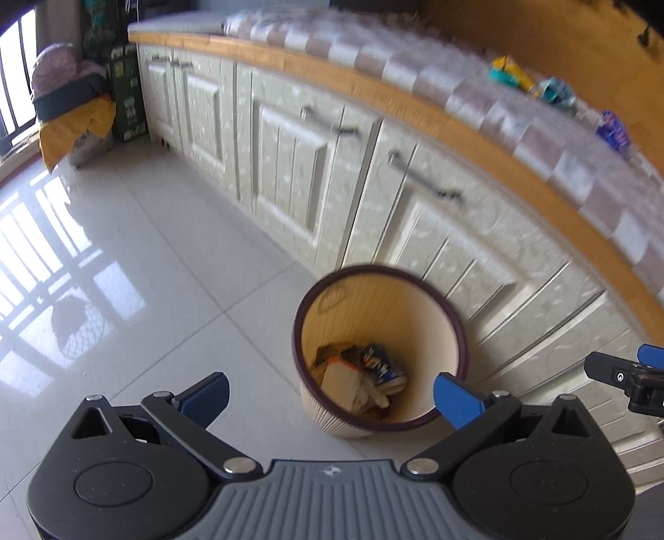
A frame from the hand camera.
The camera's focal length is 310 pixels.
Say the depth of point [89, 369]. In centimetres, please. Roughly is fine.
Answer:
Its depth is about 54 cm.
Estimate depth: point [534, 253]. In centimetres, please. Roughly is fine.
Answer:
That's 30 cm.
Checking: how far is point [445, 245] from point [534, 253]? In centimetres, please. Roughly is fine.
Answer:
13 cm
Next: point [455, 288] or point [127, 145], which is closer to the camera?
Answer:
Should be point [455, 288].
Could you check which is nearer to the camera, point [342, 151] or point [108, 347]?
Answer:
Point [342, 151], by the look of it.
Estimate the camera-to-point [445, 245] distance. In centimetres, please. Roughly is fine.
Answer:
It's 40 cm away.
